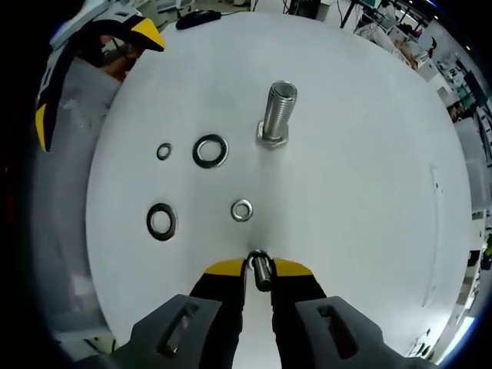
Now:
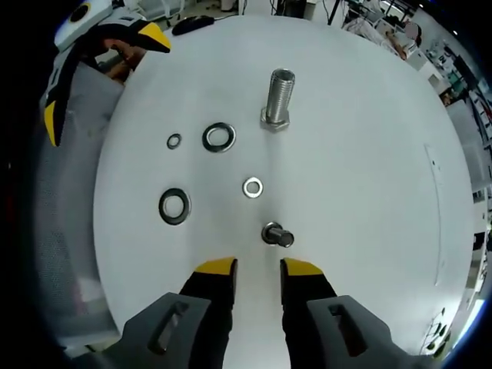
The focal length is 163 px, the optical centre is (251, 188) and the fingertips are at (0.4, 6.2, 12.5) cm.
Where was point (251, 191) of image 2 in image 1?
[240, 214]
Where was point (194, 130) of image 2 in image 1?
[185, 140]
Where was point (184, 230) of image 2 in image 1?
[172, 246]
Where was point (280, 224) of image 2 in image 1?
[268, 250]
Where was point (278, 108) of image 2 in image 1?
[276, 125]
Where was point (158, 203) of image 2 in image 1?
[146, 217]
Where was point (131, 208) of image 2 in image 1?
[120, 218]
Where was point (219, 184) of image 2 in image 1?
[208, 203]
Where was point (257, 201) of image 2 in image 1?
[245, 225]
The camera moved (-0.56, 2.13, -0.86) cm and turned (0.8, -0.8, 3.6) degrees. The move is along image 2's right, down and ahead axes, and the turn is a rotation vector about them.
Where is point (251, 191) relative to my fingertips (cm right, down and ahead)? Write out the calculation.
In image 1: (240, 214)
Lens distortion: small
Corrected for the turn = (240, 214) rotated by (-0.8, 0.8, -3.6) degrees = (244, 217)
Parallax in y = 217 - 191 = 26 px
Pixels from centre = 217 - 188 = 29 px
Depth = (focal length · move down - pixels from centre · move ahead) / parallax = (163 · 2.13 - 29 · (-0.86)) / 26 = (347.19 - (-24.94)) / 26 = 372.13 / 26 = 14.3 cm
Right of the camera = (x - centre x) · depth / focal length = (251 - 251) · 14.3 / 163 = 0.0 cm
Down from the camera = (y - centre y) · depth / focal length = (191 - 188) · 14.3 / 163 = 0.3 cm
Offset = (right, down, depth) - fingertips = (0.0, 0.3, 14.3) - (0.4, 6.2, 12.5) = (-0.4, -5.9, 1.8) cm
Is that point where the fingertips would close? no
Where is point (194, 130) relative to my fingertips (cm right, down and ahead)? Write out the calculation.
In image 1: (185, 140)
Lens distortion: too large to triangulate
Depth ≈ 16.3 cm
Right of the camera ≈ -6.3 cm
Down from the camera ≈ -6.3 cm
Offset = (right, down, depth) - fingertips = (-6.3, -6.3, 16.3) - (0.4, 6.2, 12.5) = (-6.7, -12.5, 3.8) cm
Is that point where the fingertips would close? no
